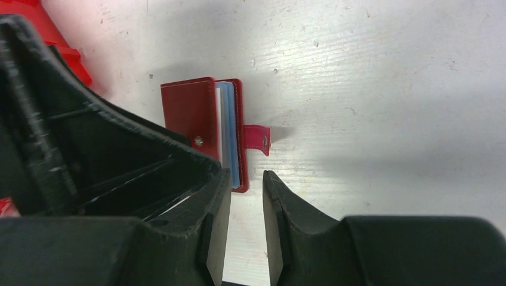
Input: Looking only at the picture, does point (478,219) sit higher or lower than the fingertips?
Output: lower
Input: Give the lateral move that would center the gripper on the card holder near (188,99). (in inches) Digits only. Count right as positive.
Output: -1.9
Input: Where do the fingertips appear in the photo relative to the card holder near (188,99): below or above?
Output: below
